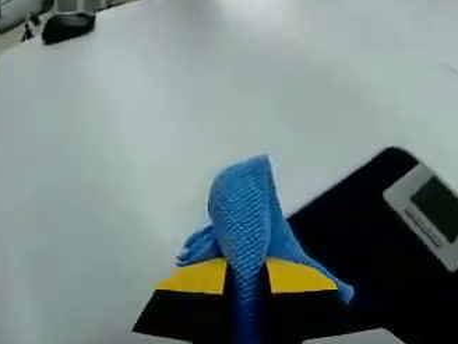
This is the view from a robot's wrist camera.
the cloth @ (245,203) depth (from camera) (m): 0.126
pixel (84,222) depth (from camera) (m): 0.191
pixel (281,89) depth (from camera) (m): 0.275
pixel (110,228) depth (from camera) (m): 0.188
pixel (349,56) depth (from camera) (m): 0.315
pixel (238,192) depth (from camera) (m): 0.129
